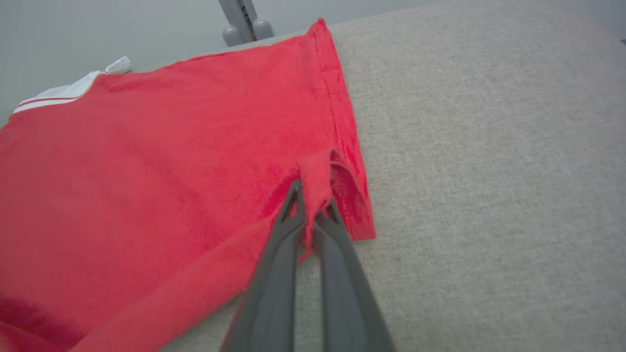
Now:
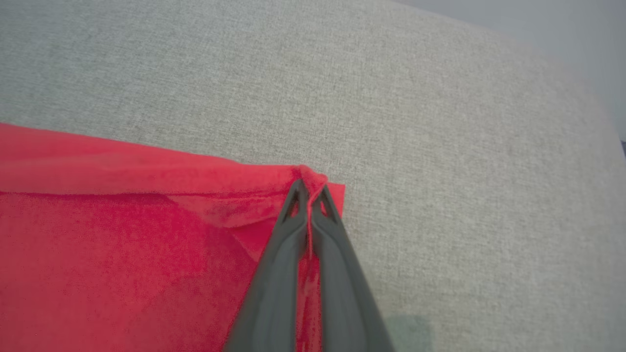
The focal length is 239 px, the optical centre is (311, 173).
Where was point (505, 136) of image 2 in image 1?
[485, 70]
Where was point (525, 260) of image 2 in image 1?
[550, 157]
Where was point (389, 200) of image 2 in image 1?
[401, 153]
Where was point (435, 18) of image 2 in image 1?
[389, 15]
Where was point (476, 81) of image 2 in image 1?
[440, 42]
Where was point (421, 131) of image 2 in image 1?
[408, 94]
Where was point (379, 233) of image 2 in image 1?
[403, 179]
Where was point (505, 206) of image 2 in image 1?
[509, 121]
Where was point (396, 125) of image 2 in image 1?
[385, 99]
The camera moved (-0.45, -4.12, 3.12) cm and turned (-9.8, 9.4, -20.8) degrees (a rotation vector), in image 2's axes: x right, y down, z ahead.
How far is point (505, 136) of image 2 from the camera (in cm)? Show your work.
In image 1: (485, 70)
Lens distortion: small
Without the rotation = (485, 70) rotated by (9.8, -9.4, 20.8) degrees = (470, 94)
Disparity in y = 94 - 136 = -42 px
Pixels from centre = 94 - 173 = -79 px
Depth = (focal length × move down - pixels from centre × move ahead) / disparity = (239 × (-4.12) - (-79) × 3.12) / (-42) = (-984.68 - (-246.48)) / (-42) = -738.2 / (-42) = 17.6 cm
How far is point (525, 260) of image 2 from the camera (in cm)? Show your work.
In image 1: (550, 157)
Lens distortion: too large to triangulate
Depth ≈ 14.6 cm
